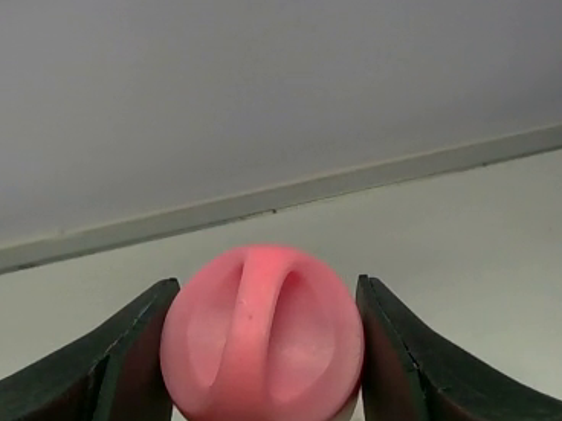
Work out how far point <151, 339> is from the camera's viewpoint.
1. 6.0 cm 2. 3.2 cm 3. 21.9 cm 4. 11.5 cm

4. 11.5 cm

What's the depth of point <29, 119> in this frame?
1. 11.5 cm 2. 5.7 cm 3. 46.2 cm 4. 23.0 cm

3. 46.2 cm

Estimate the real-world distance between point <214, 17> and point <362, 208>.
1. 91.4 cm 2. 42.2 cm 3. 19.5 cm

3. 19.5 cm

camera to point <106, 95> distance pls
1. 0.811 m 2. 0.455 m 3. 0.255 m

2. 0.455 m

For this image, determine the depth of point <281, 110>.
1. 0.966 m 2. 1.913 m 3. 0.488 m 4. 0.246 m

3. 0.488 m

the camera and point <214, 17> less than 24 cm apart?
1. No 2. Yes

1. No

